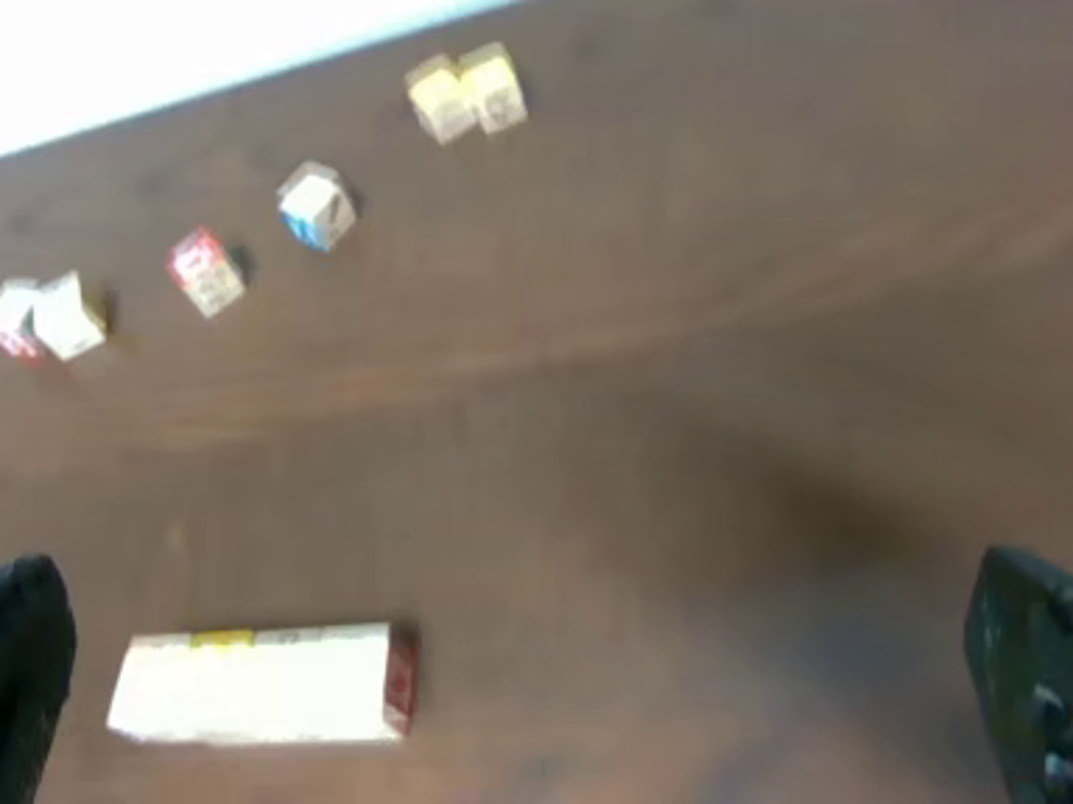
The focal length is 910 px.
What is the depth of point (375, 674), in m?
0.345
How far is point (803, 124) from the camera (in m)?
0.506
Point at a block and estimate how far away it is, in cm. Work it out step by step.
Position in the image: (319, 213)
Edges: (293, 231), (343, 181)
Size in the image = sqrt((343 - 293)^2 + (231 - 181)^2) = 71 px
Actual size: about 4.1 cm
Depth = focal length * actual size / size in the image = 910 * 4.1 / 71 = 52.5 cm
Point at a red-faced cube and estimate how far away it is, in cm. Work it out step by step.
Position in the image: (202, 263)
Edges: (181, 242), (230, 303)
Size in the image = sqrt((230 - 181)^2 + (303 - 242)^2) = 78 px
Actual size: about 4.7 cm
Depth = focal length * actual size / size in the image = 910 * 4.7 / 78 = 54.8 cm
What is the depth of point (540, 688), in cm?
35.4
